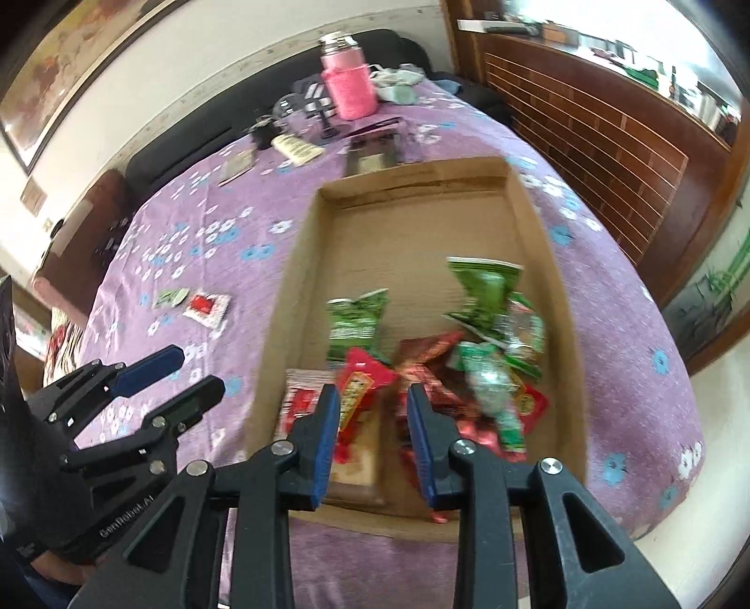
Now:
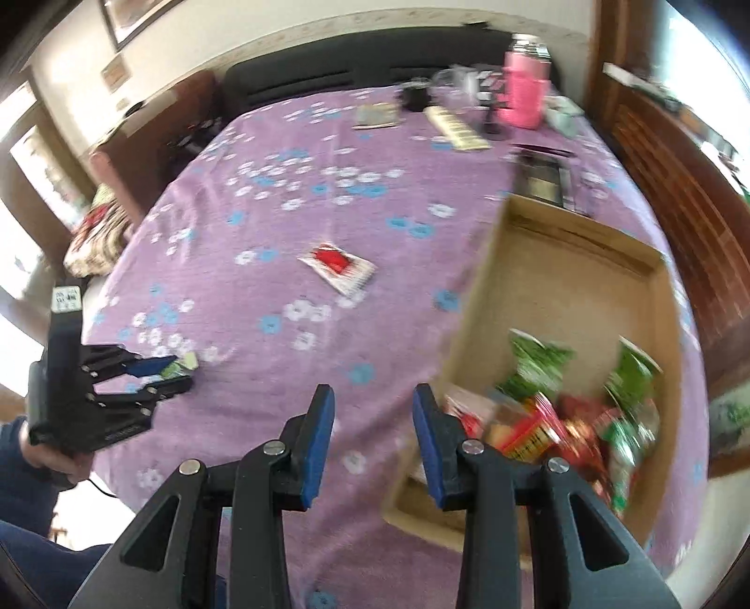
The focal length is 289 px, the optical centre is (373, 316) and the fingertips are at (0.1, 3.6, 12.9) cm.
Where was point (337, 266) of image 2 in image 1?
[206, 308]
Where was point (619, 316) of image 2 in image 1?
[470, 240]
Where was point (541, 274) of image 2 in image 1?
[372, 240]
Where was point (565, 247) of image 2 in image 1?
[398, 204]
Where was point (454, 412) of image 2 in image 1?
[291, 392]
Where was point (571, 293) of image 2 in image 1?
[406, 243]
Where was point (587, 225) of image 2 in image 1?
[401, 172]
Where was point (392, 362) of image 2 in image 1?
[251, 368]
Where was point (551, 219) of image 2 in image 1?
[366, 185]
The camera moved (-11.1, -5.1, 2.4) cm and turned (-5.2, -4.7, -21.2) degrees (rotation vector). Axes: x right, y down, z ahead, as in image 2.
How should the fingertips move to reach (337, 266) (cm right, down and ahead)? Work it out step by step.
Same point in image 1: (206, 308)
Lens distortion: too large to triangulate
Depth ≈ 27.2 cm
Right of the camera = (x - centre x) · depth / focal length = (337 - 373) · 27.2 / 289 = -3.4 cm
Down from the camera = (y - centre y) · depth / focal length = (266 - 316) · 27.2 / 289 = -4.7 cm
From the fingertips = (right, down, depth) - fingertips = (-3.4, -4.7, 27.2) - (0.1, 3.6, 12.9) = (-3.5, -8.3, 14.3) cm
Between the fingers? no
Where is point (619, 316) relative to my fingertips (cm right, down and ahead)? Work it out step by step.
Same point in image 1: (470, 240)
Lens distortion: too large to triangulate
Depth ≈ 20.3 cm
Right of the camera ≈ 23.7 cm
Down from the camera ≈ 0.0 cm
From the fingertips = (right, down, depth) - fingertips = (23.7, 0.0, 20.3) - (0.1, 3.6, 12.9) = (23.6, -3.6, 7.4) cm
Between the fingers? no
